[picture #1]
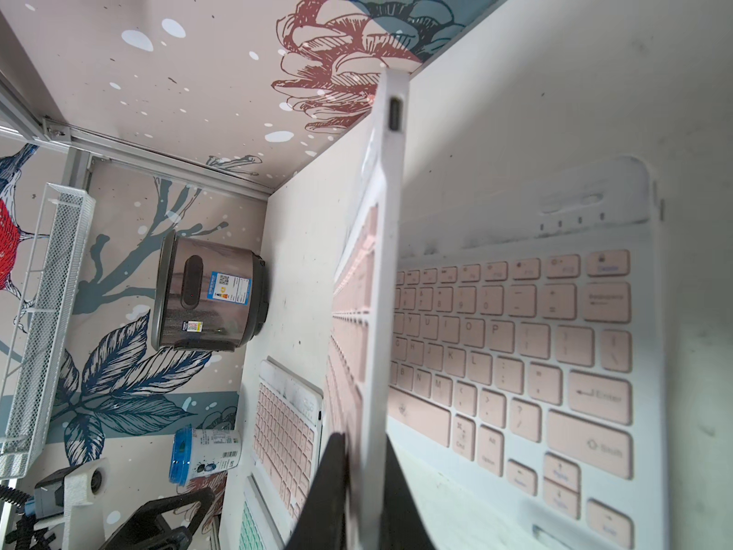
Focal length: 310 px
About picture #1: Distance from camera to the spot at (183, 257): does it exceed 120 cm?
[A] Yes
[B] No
B
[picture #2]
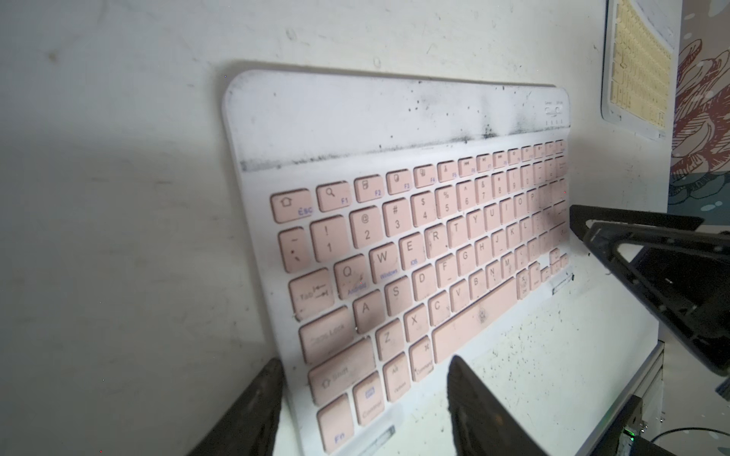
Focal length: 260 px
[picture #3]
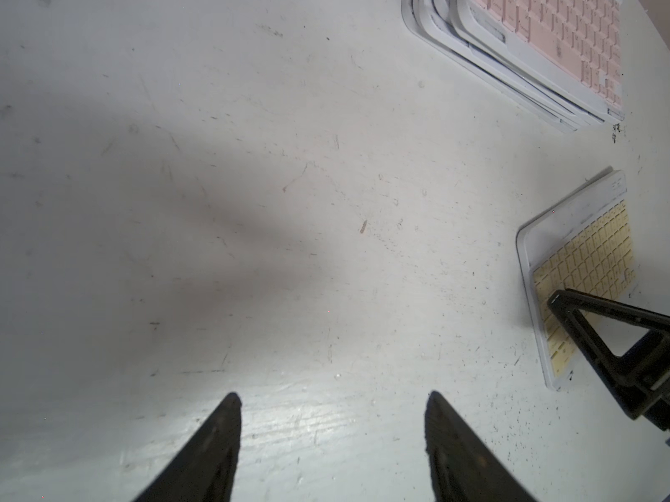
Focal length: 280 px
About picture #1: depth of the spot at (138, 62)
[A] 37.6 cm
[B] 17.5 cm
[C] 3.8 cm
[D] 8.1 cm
A
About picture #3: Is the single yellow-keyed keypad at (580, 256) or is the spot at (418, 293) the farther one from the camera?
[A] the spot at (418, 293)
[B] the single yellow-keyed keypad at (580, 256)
B
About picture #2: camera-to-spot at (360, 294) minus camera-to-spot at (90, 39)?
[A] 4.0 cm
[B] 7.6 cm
A
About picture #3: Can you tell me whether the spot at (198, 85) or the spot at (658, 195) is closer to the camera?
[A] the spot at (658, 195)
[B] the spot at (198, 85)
B
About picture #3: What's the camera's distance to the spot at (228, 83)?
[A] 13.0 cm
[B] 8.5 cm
A
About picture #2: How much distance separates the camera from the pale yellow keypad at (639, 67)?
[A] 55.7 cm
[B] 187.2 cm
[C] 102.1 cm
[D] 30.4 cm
D
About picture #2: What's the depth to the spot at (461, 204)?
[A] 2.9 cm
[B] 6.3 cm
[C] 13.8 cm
C
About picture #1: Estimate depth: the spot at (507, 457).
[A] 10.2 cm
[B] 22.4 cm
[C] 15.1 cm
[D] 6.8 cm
C
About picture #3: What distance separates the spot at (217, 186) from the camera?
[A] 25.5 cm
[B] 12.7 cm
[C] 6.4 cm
B
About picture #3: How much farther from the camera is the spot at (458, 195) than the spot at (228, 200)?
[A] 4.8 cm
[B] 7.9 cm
B
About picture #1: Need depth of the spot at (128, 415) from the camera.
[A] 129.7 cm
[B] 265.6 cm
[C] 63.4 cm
C
